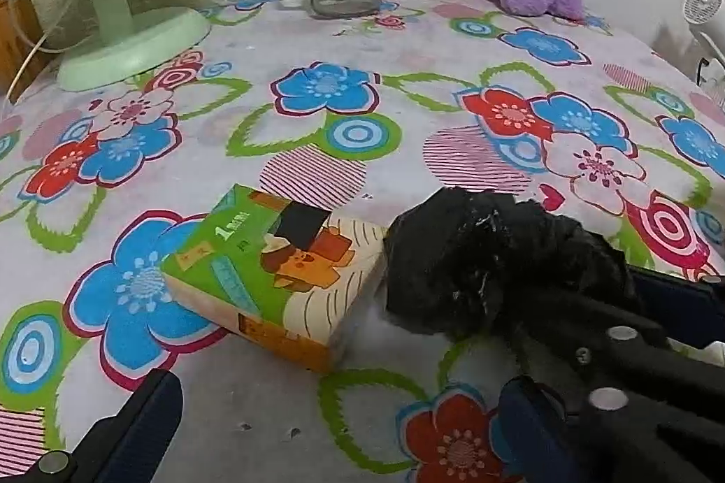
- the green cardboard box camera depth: 5.6 inches
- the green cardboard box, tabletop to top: 1.0 inches
